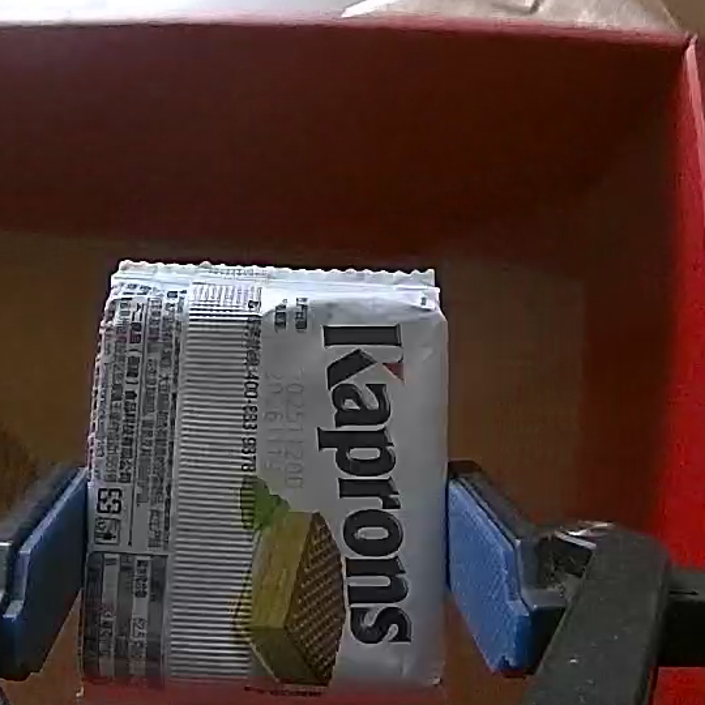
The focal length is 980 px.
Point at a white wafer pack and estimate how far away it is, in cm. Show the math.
Pixel: (269, 415)
Edge pixels: (261, 686), (274, 269)
Size in pixels = √((274 - 261)² + (686 - 269)²) = 417 px
Real size ≈ 5.8 cm
Distance from the camera = focal length × real size / size in pixels = 980 × 5.8 / 417 = 13.6 cm
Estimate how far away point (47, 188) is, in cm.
24.8
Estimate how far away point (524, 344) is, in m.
0.22
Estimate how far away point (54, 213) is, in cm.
25.5
